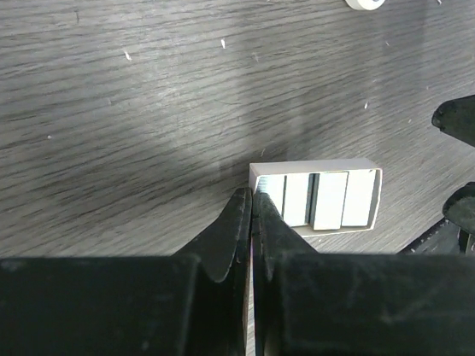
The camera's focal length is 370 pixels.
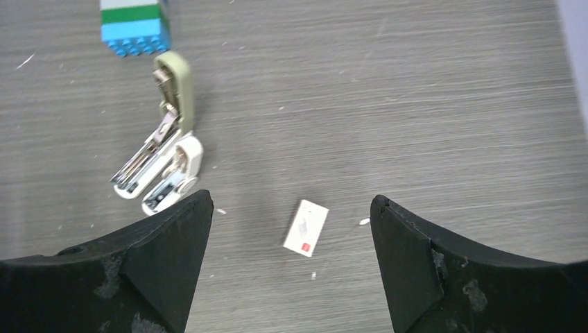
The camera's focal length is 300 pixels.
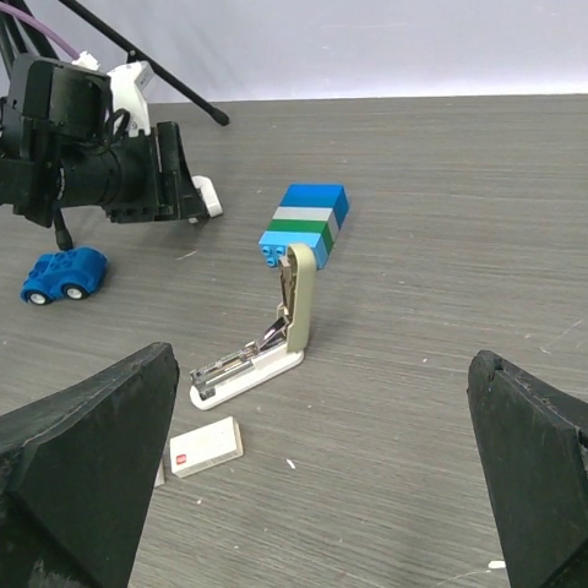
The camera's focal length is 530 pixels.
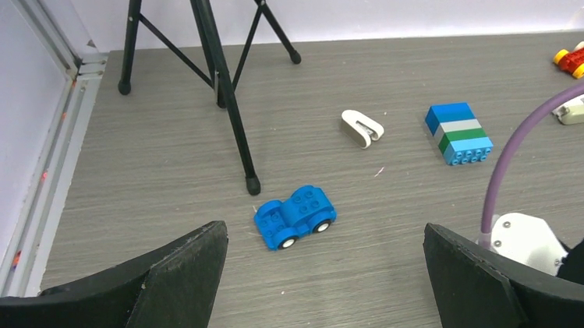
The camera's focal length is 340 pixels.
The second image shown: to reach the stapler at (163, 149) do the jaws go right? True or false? False
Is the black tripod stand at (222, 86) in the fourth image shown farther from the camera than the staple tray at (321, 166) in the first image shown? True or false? True
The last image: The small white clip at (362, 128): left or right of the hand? Right
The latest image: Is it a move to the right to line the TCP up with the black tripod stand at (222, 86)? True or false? False
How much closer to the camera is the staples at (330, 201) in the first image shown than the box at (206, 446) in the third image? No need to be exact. 269 mm
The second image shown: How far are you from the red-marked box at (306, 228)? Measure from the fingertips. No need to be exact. Roughly 173 mm
